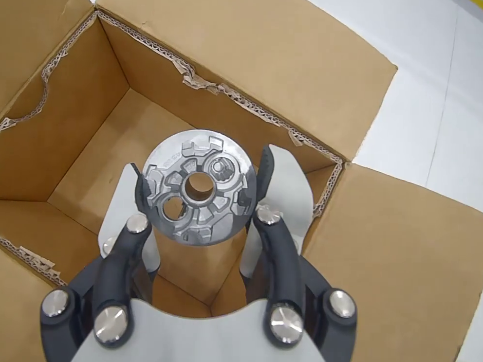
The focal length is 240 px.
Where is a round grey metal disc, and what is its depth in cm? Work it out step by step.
Location: (211, 220)
Opposite edges: (194, 129), (206, 244)
Apparent size = √((206 - 194)² + (244 - 129)²) = 116 px
True size ≈ 5.6 cm
Distance from the camera = focal length · true size / apparent size = 240 · 5.6 / 116 = 11.6 cm
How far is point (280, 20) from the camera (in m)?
0.226
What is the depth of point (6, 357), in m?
0.168
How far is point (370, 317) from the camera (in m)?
0.178
